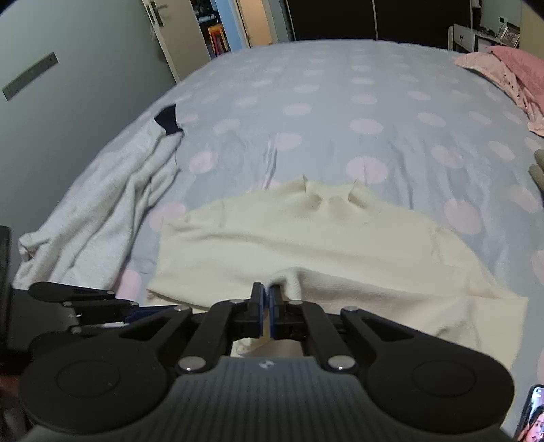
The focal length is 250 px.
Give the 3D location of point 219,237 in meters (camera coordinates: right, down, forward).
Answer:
(-0.063, 0.009, 0.337)

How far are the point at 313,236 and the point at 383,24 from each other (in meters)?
2.19

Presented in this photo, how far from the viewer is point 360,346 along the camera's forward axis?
69 mm

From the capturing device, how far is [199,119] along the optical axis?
66.1 centimetres

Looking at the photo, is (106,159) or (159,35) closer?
(106,159)

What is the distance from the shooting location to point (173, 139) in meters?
0.56

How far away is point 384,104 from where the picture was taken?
0.53 m

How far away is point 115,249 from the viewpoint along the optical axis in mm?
372

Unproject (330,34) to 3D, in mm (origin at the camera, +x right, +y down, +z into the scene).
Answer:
(550, -1679, 1668)

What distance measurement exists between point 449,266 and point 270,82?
740mm

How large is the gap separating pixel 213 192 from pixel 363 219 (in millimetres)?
254

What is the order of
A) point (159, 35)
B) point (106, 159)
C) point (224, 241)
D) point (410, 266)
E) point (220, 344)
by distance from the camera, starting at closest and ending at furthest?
point (220, 344), point (410, 266), point (224, 241), point (106, 159), point (159, 35)

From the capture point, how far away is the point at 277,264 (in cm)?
29.1

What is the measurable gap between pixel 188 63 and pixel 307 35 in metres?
1.06

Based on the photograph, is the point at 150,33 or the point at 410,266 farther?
the point at 150,33

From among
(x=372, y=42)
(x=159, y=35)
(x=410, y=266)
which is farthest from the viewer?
(x=159, y=35)

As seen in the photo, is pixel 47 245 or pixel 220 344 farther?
pixel 47 245

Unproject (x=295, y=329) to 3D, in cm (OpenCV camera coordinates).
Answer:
(1.1, 3.8, 9.4)

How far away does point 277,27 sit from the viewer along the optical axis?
1.70 metres

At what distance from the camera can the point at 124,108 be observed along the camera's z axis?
146.5 centimetres

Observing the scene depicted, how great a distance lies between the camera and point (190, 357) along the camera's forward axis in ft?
0.19

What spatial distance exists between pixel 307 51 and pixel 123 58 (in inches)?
52.00

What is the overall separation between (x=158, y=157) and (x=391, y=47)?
1167 millimetres
